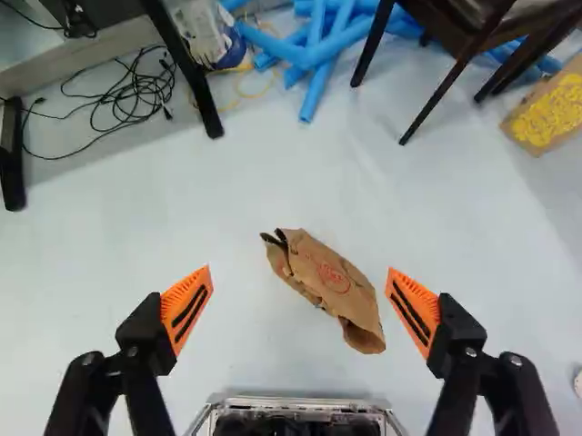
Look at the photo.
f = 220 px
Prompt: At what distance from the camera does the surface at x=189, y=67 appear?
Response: 0.805 m.

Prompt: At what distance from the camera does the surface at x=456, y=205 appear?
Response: 0.871 m.

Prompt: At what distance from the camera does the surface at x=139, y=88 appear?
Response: 0.995 m.

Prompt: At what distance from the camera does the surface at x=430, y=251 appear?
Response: 0.830 m.

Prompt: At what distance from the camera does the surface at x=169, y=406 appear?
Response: 0.716 m.

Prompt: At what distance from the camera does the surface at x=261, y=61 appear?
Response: 0.975 m.

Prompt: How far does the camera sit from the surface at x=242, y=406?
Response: 0.655 m.

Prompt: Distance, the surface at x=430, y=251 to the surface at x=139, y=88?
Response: 1.465 m.

